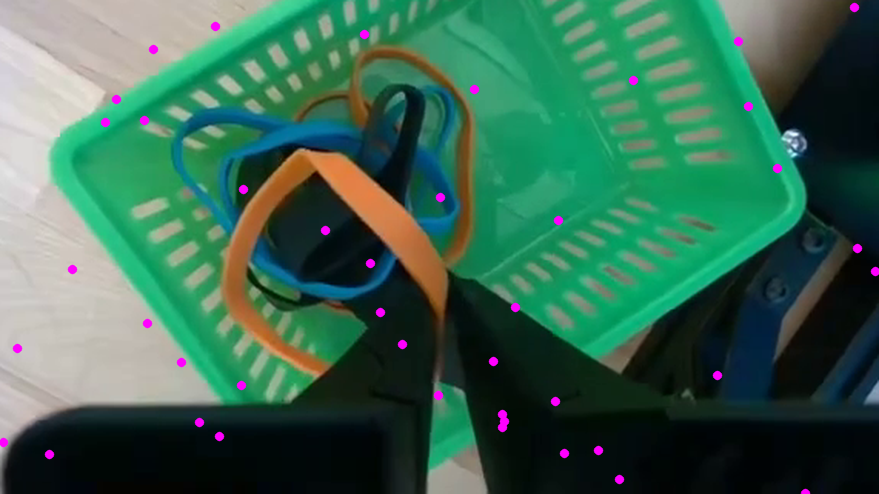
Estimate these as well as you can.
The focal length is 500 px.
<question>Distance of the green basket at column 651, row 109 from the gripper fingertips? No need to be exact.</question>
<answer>The gap from the gripper tips to the green basket at column 651, row 109 is around 4 inches.</answer>
